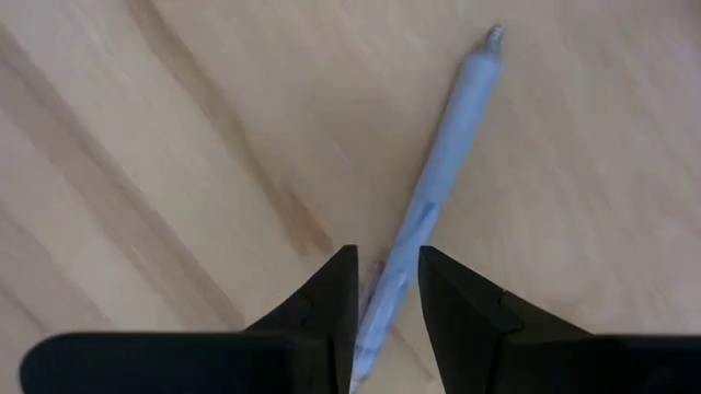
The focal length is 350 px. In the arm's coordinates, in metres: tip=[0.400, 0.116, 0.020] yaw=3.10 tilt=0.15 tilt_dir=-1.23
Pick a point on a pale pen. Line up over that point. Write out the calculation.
Pale pen: at (433, 197)
Where the gripper would land: (383, 231)
Gap right in the image ≈ 0.016 m
Gap up in the image ≈ 0.015 m
Image right, in the arm's axes = (cos(yaw), sin(yaw)) = (cos(3.10), sin(3.10)) = (-0.999, 0.042)
Image up, in the arm's axes = (-sin(yaw), cos(yaw)) = (-0.042, -0.999)
Move = gap right · image right + gap up · image up = 0.016 · (-0.999, 0.042) + 0.015 · (-0.042, -0.999) = (-0.017, -0.014) m
New position = tip + move = (0.400, 0.116) + (-0.017, -0.014) = (0.383, 0.102) m
Length of the move = √((-0.017)² + (-0.014)²) = 0.022 m
Lined up to begin with (within 0.02 m)? 0.022 ≥ 0.02, so no
